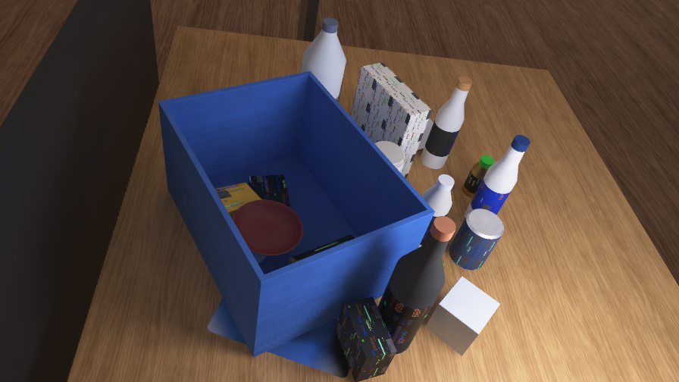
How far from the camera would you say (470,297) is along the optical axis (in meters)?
0.861

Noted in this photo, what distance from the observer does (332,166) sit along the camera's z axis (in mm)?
1017

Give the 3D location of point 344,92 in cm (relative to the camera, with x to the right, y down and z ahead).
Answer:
(1.3, -26.2, 134.7)

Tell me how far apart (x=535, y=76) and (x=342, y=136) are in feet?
3.007

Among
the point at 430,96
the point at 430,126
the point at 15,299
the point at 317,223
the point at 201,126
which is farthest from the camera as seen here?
the point at 430,96

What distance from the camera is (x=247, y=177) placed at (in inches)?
42.15

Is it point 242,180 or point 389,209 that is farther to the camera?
point 242,180

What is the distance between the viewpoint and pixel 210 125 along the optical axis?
0.947 m

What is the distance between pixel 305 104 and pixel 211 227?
14.32 inches

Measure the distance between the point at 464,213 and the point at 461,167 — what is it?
0.155 m

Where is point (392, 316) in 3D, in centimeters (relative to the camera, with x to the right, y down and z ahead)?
(8.3, 19.4, 77.8)

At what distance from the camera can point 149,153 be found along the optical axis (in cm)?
107.5

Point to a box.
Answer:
(364, 339)

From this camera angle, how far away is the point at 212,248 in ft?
2.722

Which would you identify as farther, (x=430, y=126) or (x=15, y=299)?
(x=430, y=126)

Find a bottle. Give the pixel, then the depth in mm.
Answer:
[415,285], 715 mm

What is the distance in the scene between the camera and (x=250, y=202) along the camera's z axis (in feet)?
3.013

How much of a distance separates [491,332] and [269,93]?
608mm

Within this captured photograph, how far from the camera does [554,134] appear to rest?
1.380m
